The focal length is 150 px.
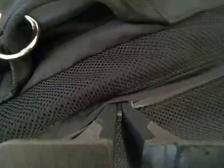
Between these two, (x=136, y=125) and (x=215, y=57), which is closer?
(x=136, y=125)

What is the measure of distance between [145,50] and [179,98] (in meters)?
0.04

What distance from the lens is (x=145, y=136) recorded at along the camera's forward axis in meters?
0.06

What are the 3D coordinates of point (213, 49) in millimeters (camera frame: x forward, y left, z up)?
(124, -81, 27)

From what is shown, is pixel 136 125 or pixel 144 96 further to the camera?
pixel 144 96

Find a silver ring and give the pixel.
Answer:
(15, 38)

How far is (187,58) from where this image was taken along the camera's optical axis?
0.12 metres

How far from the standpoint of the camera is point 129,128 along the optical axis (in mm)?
78

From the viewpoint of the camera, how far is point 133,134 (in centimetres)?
7.3

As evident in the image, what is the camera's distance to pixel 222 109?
126 mm

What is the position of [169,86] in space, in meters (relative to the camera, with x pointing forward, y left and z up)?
(0.119, -0.044, -0.002)

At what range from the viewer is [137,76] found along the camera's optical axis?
0.360ft

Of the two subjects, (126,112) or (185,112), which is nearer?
(126,112)

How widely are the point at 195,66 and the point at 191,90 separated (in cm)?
1.9

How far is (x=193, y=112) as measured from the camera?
12.1 centimetres

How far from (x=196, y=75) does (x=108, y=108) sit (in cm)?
8.0

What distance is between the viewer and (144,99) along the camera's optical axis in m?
0.11
